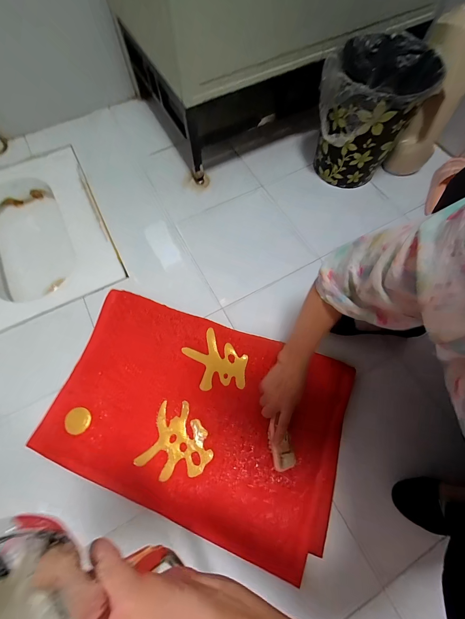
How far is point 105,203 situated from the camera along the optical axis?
750mm

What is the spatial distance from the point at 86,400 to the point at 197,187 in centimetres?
65.6

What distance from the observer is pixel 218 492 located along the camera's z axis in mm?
486

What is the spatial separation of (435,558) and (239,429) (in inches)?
15.59

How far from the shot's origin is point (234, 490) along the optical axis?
486 mm

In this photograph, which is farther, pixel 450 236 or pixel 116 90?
pixel 116 90

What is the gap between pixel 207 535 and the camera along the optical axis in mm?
469

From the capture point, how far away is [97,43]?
77.4 centimetres

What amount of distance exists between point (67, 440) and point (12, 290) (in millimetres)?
520

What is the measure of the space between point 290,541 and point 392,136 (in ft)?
2.902

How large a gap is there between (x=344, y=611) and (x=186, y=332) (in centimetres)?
56.1

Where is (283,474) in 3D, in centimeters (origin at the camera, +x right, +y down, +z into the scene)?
(9.7, 31.4, 49.1)

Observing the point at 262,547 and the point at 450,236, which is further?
the point at 262,547

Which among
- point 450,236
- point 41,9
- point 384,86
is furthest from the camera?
point 41,9

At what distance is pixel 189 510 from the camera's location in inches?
18.88

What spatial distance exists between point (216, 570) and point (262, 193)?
87.0 centimetres

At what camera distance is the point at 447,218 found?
236 millimetres

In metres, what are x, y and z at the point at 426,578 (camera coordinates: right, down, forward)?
(0.329, 0.458, 0.439)

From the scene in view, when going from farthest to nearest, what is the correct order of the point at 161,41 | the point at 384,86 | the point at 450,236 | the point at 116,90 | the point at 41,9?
the point at 116,90
the point at 41,9
the point at 384,86
the point at 161,41
the point at 450,236

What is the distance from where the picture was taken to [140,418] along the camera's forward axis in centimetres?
54.3

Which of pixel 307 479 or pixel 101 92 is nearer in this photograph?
pixel 307 479

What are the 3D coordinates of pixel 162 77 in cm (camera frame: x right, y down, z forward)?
(-17.1, -56.6, 63.0)

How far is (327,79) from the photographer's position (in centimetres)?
55.0
